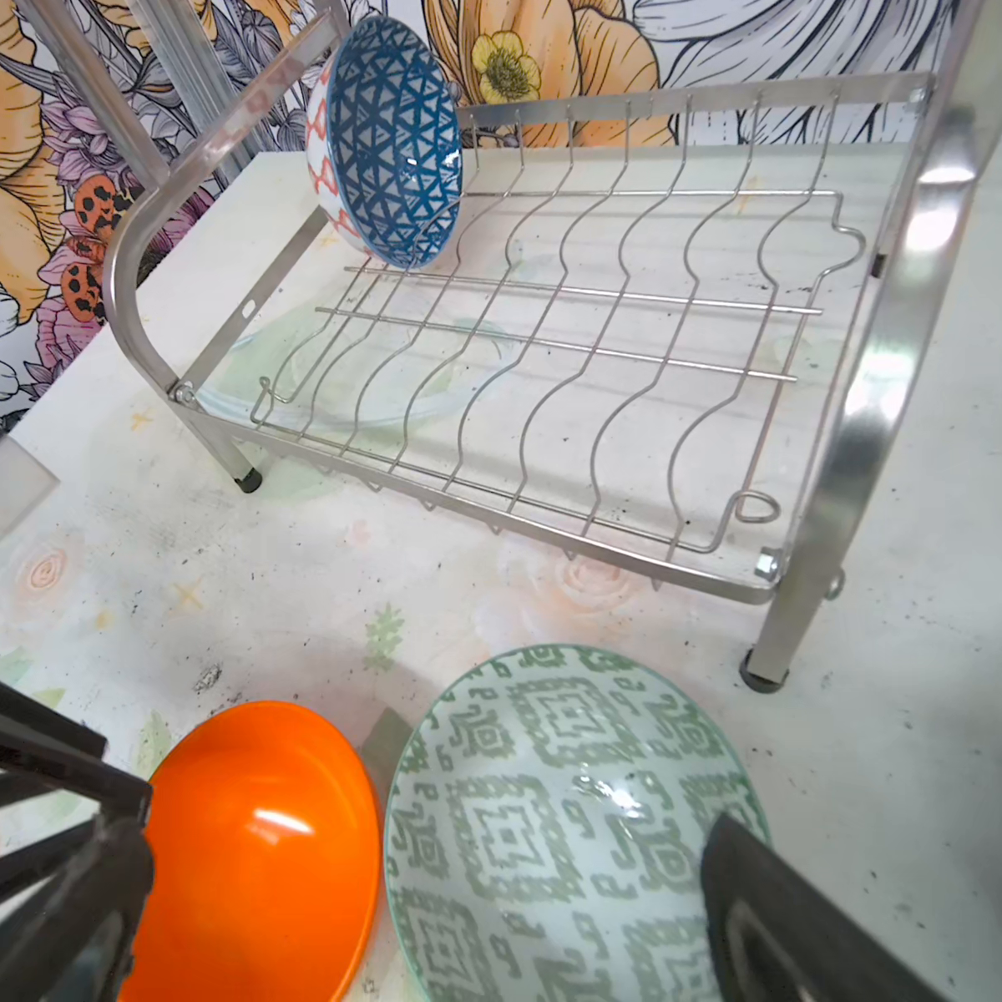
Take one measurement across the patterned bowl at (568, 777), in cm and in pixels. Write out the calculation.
Real size ≈ 12.0 cm
Edge pixels: (385, 823), (766, 823)
Size in the image = 766 − 385 = 381 px
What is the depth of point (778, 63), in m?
0.362
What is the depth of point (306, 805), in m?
0.242
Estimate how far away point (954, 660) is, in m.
0.211
